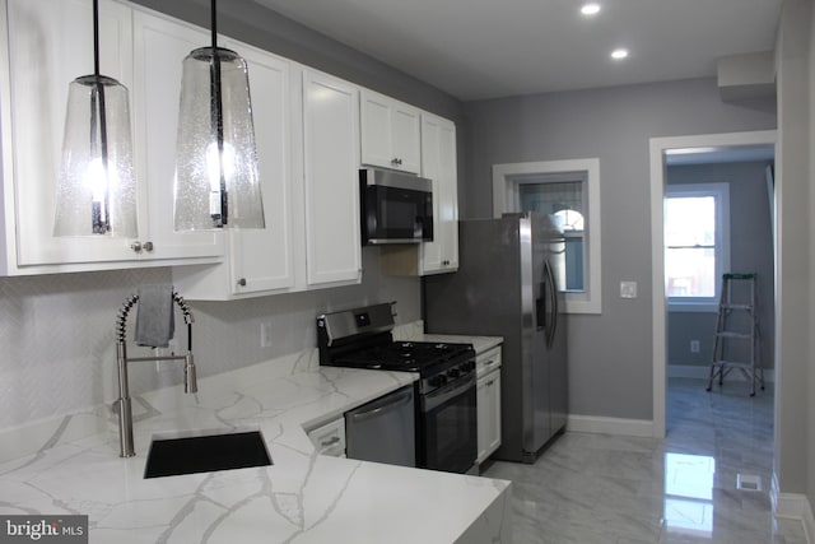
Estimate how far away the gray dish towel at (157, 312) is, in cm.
224.6
